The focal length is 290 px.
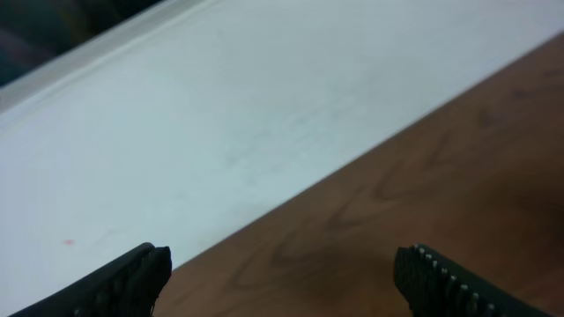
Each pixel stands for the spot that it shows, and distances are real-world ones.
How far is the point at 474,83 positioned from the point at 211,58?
53.9cm

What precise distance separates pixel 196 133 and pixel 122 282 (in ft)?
1.222

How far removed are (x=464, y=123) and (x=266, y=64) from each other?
386 millimetres

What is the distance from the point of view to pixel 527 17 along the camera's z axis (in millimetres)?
555

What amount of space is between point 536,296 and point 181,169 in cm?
47.9

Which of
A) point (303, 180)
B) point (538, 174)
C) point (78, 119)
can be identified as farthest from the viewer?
point (303, 180)

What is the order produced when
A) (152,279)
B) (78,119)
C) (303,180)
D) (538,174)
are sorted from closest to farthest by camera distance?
(152,279) → (78,119) → (538,174) → (303,180)

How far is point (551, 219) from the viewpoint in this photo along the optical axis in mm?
362

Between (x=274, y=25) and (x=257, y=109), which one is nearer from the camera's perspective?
(x=274, y=25)

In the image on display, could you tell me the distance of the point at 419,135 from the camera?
55.2 centimetres

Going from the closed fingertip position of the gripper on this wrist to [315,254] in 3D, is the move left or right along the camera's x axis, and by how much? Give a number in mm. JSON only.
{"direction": "right", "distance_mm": 51}

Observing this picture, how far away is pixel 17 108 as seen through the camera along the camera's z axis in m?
0.334

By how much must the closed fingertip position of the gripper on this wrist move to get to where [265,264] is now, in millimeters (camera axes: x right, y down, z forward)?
(-29, 142, 379)

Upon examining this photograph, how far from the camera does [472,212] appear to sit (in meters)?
0.406

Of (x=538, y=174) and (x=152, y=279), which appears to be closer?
(x=152, y=279)

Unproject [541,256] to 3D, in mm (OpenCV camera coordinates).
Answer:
(308, 117, 339)

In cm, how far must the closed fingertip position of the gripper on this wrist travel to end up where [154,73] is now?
34.8

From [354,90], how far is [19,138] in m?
0.478

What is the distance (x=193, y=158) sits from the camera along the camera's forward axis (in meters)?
0.445

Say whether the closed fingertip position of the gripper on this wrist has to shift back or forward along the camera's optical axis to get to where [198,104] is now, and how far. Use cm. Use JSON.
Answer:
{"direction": "forward", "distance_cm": 31.1}

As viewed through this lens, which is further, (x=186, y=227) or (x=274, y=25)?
(x=186, y=227)

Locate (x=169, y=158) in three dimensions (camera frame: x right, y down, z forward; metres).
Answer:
(-0.173, 0.000, 0.431)

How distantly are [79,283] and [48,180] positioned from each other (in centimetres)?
42.0

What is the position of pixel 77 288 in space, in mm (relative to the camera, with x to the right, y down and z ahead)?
(-46, 29, 63)

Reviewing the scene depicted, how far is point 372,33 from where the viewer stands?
0.450 metres

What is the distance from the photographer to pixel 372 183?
0.511 metres

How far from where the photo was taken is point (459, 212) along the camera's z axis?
41.3 cm
